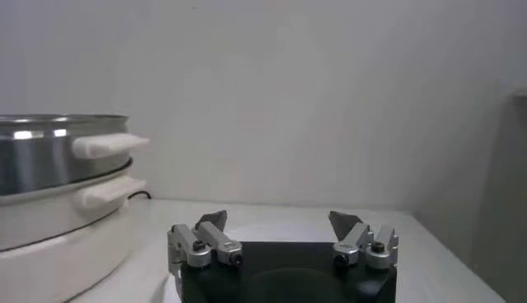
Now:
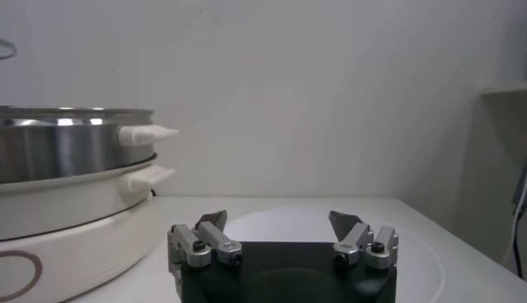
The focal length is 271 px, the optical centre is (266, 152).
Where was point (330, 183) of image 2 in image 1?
[332, 191]
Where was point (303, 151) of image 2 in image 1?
[303, 157]
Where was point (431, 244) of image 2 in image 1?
[434, 276]
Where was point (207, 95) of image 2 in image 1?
[202, 95]
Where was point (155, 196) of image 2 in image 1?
[149, 198]
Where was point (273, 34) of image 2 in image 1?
[272, 30]
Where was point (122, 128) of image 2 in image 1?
[76, 140]
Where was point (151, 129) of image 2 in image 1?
[110, 140]
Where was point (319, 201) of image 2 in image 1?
[319, 211]
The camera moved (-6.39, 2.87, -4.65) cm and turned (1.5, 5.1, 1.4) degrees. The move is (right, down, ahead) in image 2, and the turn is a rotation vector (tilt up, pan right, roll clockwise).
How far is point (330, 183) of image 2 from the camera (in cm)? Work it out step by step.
In image 1: (332, 191)
Lens distortion: small
Corrected for the turn = (332, 191) rotated by (-1.5, -5.1, -1.4) degrees = (308, 196)
Parallax in x = 308 − 330 = -22 px
Pixels from centre = 308 − 266 = 42 px
Depth = (focal length × move right − pixels from centre × move ahead) ÷ parallax = (271 × (-6.39) − 42 × (-4.65)) ÷ (-22) = (-1731.69 − (-195.3)) ÷ (-22) = -1536.39 ÷ (-22) = 69.8 cm
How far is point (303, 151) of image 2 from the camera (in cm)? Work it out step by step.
In image 1: (303, 157)
Lens distortion: small
Corrected for the turn = (303, 157) rotated by (-1.5, -5.1, -1.4) degrees = (279, 163)
Parallax in x = 279 − 303 = -24 px
Pixels from centre = 279 − 266 = 13 px
Depth = (focal length × move right − pixels from centre × move ahead) ÷ parallax = (271 × (-6.39) − 13 × (-4.65)) ÷ (-24) = (-1731.69 − (-60.45)) ÷ (-24) = -1671.24 ÷ (-24) = 69.6 cm
